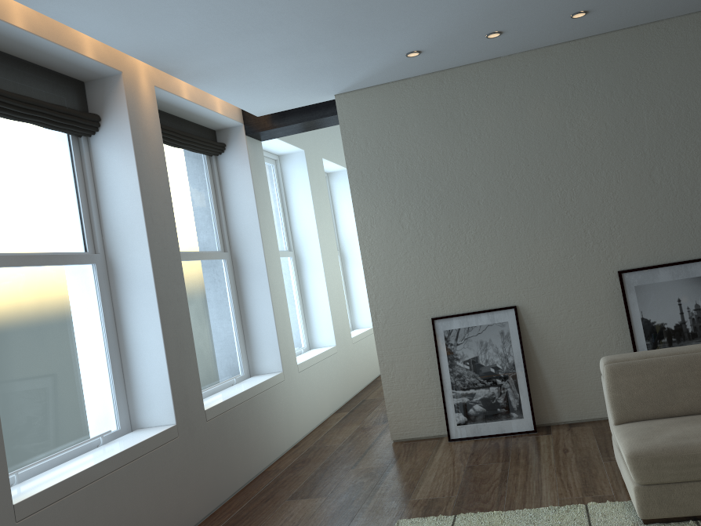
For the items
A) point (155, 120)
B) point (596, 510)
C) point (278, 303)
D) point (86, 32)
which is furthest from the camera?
point (278, 303)

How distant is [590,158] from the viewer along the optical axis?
543cm

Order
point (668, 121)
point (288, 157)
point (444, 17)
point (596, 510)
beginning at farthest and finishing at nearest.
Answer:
point (288, 157) → point (668, 121) → point (444, 17) → point (596, 510)

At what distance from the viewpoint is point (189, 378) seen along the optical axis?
15.7 ft

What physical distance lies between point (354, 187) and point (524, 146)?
1.45 metres

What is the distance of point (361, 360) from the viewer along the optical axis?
29.9 feet

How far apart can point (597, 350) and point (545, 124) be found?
1.84m

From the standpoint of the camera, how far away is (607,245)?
17.7 feet

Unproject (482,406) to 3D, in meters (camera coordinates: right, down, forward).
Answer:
(1.05, 1.14, 5.54)

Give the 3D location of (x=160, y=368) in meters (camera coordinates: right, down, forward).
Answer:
(-1.23, 0.68, 4.55)

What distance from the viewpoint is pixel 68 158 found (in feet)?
14.8

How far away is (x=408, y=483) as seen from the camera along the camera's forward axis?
185 inches

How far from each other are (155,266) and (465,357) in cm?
256

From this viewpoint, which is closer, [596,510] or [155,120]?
[596,510]

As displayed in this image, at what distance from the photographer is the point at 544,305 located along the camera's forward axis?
18.2 ft

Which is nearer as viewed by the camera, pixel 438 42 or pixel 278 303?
pixel 438 42

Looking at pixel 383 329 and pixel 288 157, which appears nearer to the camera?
pixel 383 329

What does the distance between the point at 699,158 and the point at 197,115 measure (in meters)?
4.05

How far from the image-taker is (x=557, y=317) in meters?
5.52

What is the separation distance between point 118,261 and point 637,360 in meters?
3.29

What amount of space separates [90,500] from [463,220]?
3.44 meters

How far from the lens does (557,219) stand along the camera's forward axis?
550cm

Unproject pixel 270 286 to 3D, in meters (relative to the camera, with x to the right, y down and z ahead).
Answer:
(-0.74, 0.22, 6.45)
